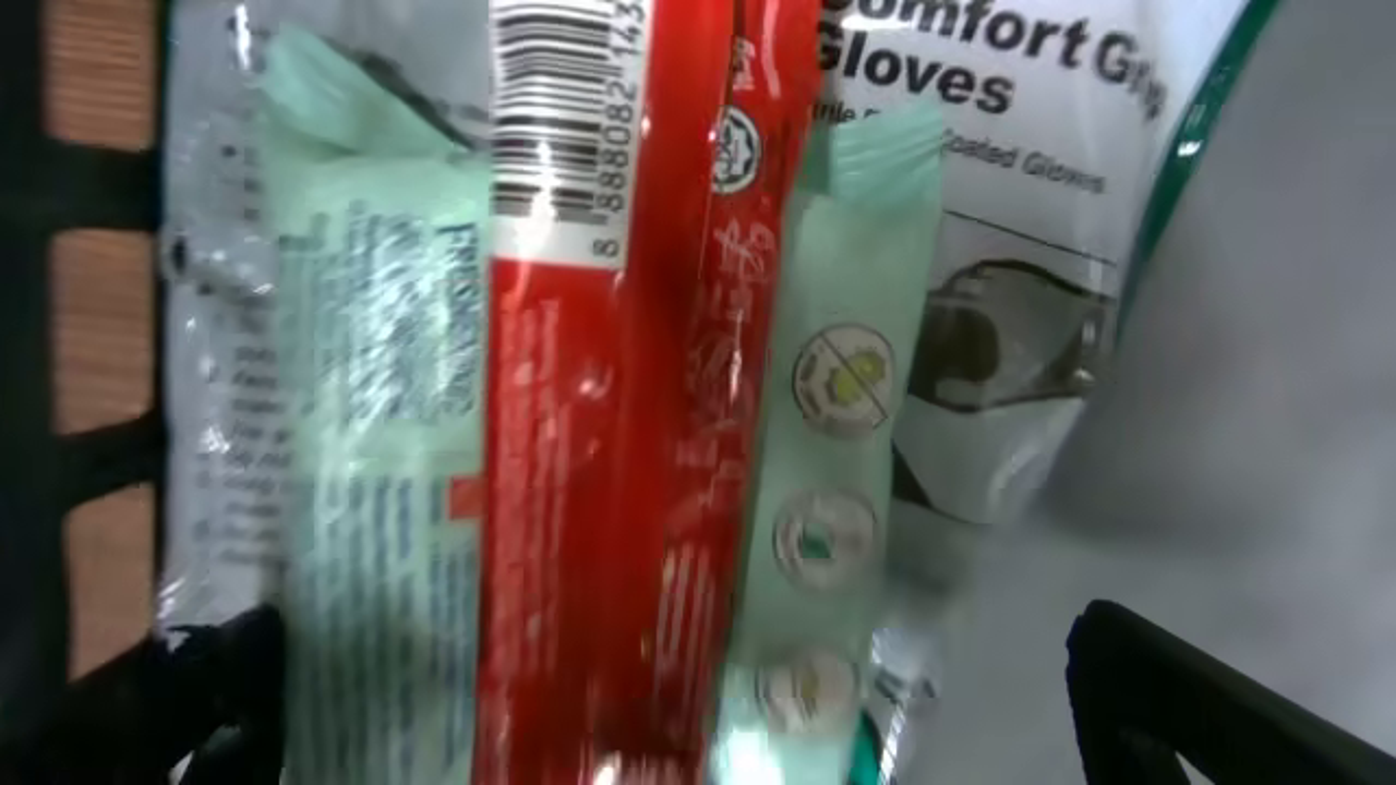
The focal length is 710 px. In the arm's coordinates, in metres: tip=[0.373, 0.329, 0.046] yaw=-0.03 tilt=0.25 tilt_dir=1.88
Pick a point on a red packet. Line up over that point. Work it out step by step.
Red packet: pixel (638, 238)
Spot straight below the gripper: (693, 645)
Error right in the picture ≈ -0.004 m
Error up in the picture ≈ 0.054 m
Picture right, in the arm's axes = (cos(yaw), sin(yaw)) = (cos(-0.03), sin(-0.03)) = (1.000, -0.030)
Picture up, in the arm's axes = (-sin(yaw), cos(yaw)) = (0.030, 1.000)
Move = error right * picture right + error up * picture up = -0.004 * (1.000, -0.030) + 0.054 * (0.030, 1.000) = (-0.002, 0.054) m
New position = tip + move = (0.373, 0.329) + (-0.002, 0.054) = (0.371, 0.383) m
Distance to move = sqrt((-0.002)^2 + 0.054^2) = 0.054 m
Lined up before the move (within 0.02 m)? 0.054 >= 0.02, so no
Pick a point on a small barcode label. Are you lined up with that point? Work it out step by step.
Small barcode label: pixel (570, 42)
Spot straight below the gripper: (693, 645)
Error right in the picture ≈ -0.009 m
Error up in the picture ≈ 0.071 m
Picture right, in the arm's axes = (cos(yaw), sin(yaw)) = (cos(-0.03), sin(-0.03)) = (1.000, -0.030)
Picture up, in the arm's axes = (-sin(yaw), cos(yaw)) = (0.030, 1.000)
Move = error right * picture right + error up * picture up = -0.009 * (1.000, -0.030) + 0.071 * (0.030, 1.000) = (-0.007, 0.071) m
New position = tip + move = (0.373, 0.329) + (-0.007, 0.071) = (0.366, 0.400) m
Distance to move = sqrt((-0.007)^2 + 0.071^2) = 0.071 m
Lined up (within 0.02 m)? 0.071 >= 0.02, so no
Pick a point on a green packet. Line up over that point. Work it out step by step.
Green packet: pixel (376, 186)
Spot straight below the gripper: (693, 645)
Error right in the picture ≈ -0.034 m
Error up in the picture ≈ 0.059 m
Picture right, in the arm's axes = (cos(yaw), sin(yaw)) = (cos(-0.03), sin(-0.03)) = (1.000, -0.030)
Picture up, in the arm's axes = (-sin(yaw), cos(yaw)) = (0.030, 1.000)
Move = error right * picture right + error up * picture up = -0.034 * (1.000, -0.030) + 0.059 * (0.030, 1.000) = (-0.032, 0.060) m
New position = tip + move = (0.373, 0.329) + (-0.032, 0.060) = (0.341, 0.389) m
Distance to move = sqrt((-0.032)^2 + 0.060^2) = 0.068 m
Lined up before the move (within 0.02 m)? 0.068 >= 0.02, so no
